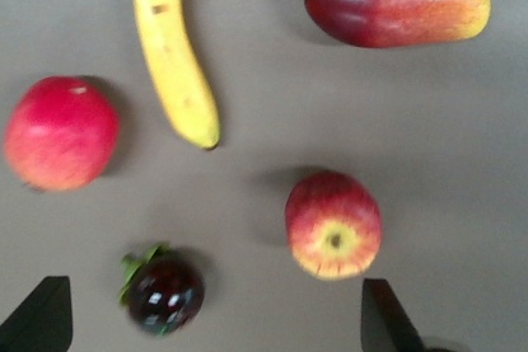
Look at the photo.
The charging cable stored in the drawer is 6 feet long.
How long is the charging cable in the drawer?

6 feet

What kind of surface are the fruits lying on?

They are lying on a plain, smooth grey surface.

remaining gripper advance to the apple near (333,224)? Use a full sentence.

The approach-axis offset between the TCP and the apple near (333,224) is 16.2 centimetres.

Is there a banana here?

Yes, a yellow one.

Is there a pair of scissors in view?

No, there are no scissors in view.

